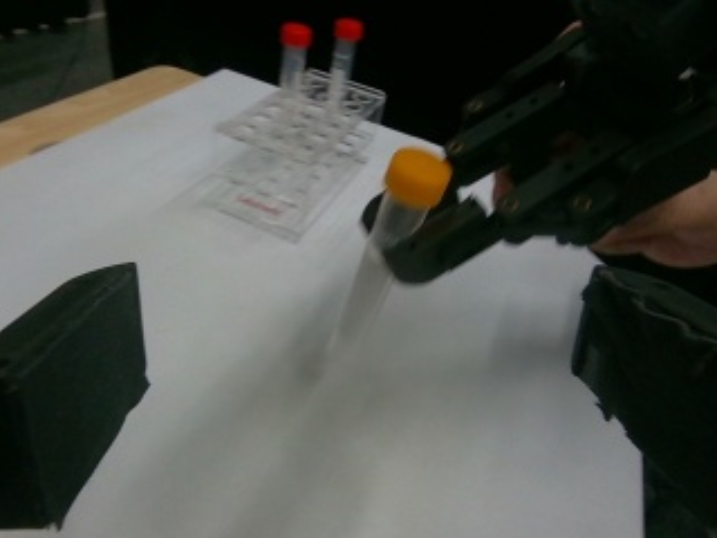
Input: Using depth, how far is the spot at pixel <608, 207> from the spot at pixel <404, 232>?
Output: ~66 millimeters.
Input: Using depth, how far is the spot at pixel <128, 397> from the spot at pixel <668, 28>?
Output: ~180 millimeters.
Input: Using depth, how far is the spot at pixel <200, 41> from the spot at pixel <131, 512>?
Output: ~1372 millimeters.
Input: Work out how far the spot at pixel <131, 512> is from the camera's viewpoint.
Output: ~211 millimeters.
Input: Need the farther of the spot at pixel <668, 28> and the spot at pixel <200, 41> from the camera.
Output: The spot at pixel <200, 41>.
